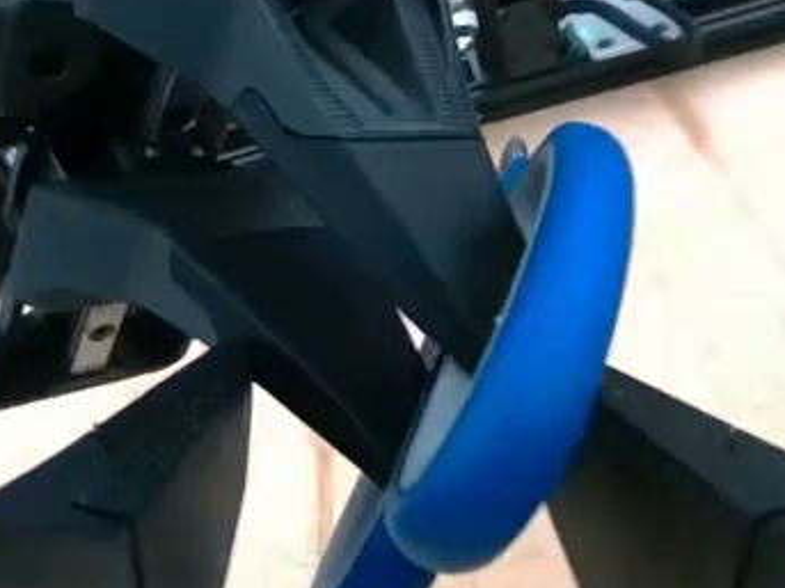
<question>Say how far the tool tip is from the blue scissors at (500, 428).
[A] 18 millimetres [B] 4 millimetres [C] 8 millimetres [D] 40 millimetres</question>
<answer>D</answer>
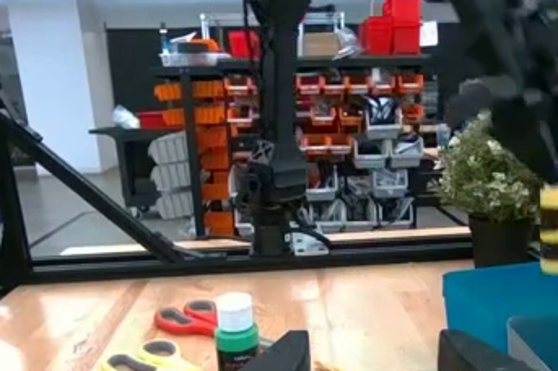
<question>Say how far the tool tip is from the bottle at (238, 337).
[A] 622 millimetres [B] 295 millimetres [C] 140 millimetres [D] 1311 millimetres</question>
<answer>B</answer>
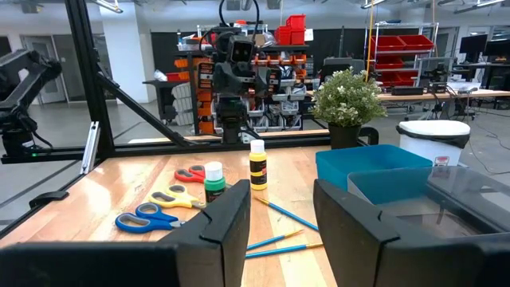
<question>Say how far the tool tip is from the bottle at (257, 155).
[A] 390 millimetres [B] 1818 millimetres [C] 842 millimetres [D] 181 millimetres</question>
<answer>A</answer>
